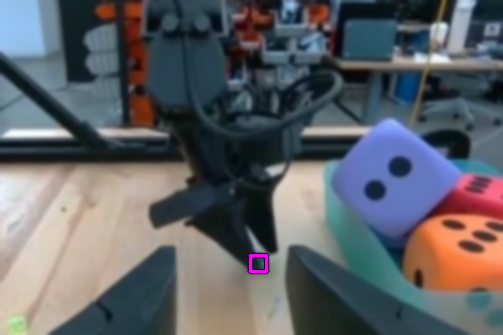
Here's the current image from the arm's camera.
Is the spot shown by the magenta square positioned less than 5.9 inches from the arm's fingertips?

no

